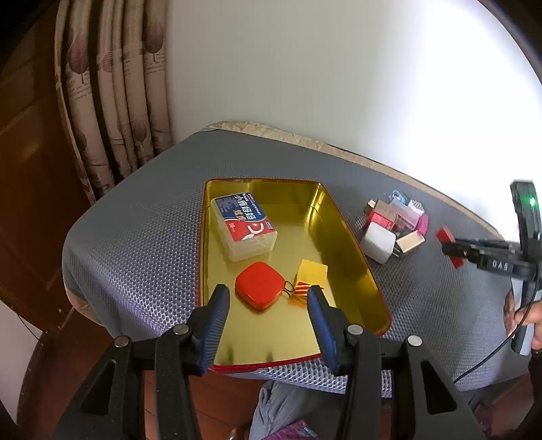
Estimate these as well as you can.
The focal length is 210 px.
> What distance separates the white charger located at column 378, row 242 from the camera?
The white charger located at column 378, row 242 lies at roughly 26.8 cm from the camera.
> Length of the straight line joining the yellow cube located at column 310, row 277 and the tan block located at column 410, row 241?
Measured point to point, the yellow cube located at column 310, row 277 and the tan block located at column 410, row 241 are 21.2 cm apart.
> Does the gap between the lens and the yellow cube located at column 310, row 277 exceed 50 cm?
no
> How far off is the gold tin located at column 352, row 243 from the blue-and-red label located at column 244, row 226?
The actual distance between the blue-and-red label located at column 244, row 226 and the gold tin located at column 352, row 243 is close to 13.1 cm.
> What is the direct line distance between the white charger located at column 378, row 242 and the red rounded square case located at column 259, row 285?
The distance of the white charger located at column 378, row 242 from the red rounded square case located at column 259, row 285 is about 18.1 cm.
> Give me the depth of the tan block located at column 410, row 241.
The distance from the camera to the tan block located at column 410, row 241 comes out to 29.0 cm.
